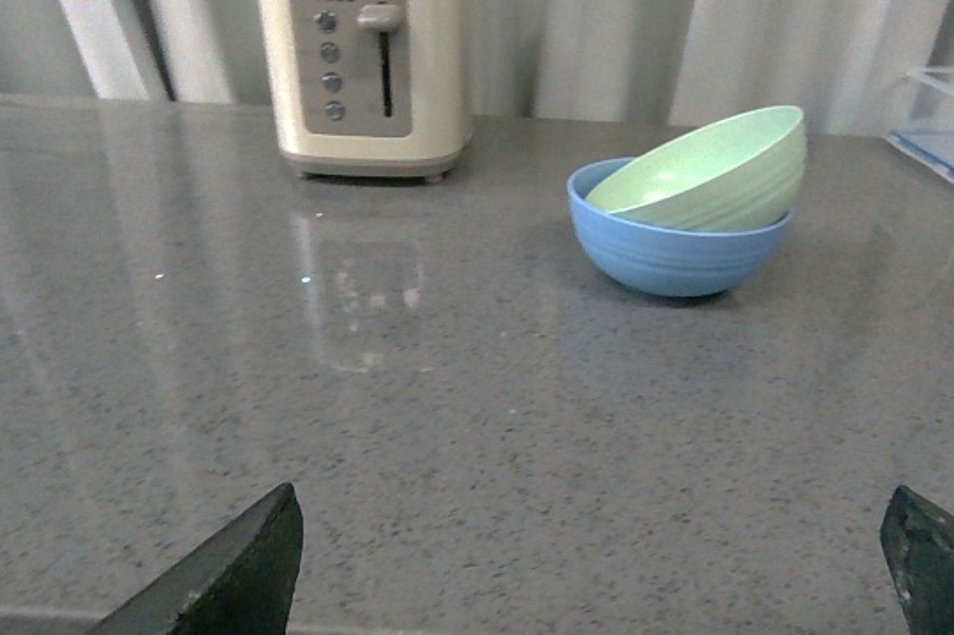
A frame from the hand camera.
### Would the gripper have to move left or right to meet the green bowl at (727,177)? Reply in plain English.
My answer: right.

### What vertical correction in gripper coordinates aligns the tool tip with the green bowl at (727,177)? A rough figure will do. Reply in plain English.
Go 3 centimetres down.

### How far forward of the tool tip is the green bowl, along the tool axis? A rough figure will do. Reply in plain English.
The green bowl: 30 centimetres.

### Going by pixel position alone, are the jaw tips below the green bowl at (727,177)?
Yes.

